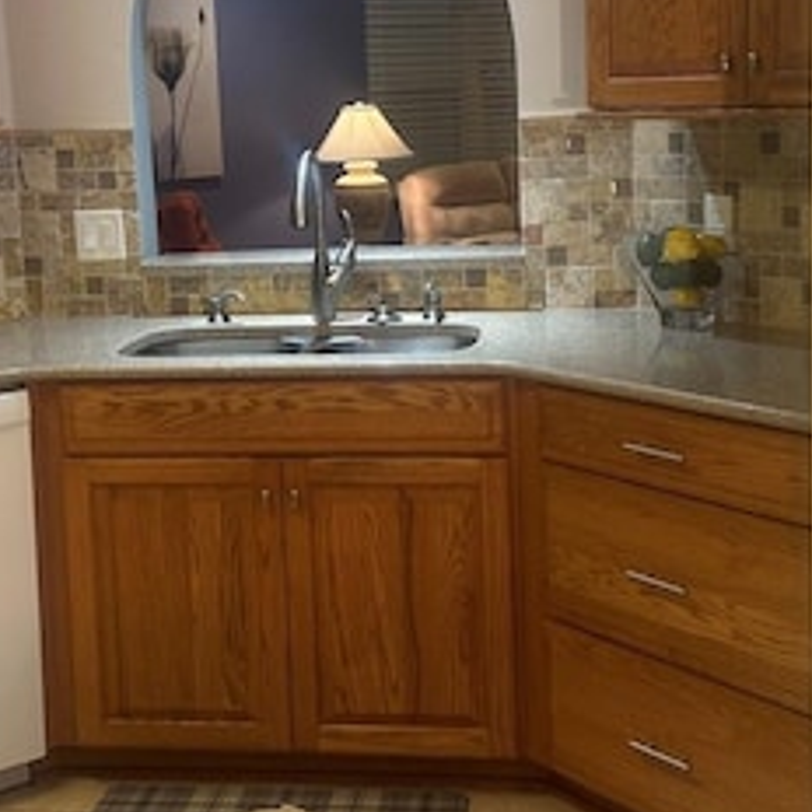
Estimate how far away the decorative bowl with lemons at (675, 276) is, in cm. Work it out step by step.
Endpoints: (681, 224), (681, 327)
Real size: about 20.8 cm
Size in the image = 327 - 224 = 103 px
Focal length: about 1550 px
Distance from the camera = focal length * real size / size in the image = 1550 * 20.8 / 103 = 313.0 cm
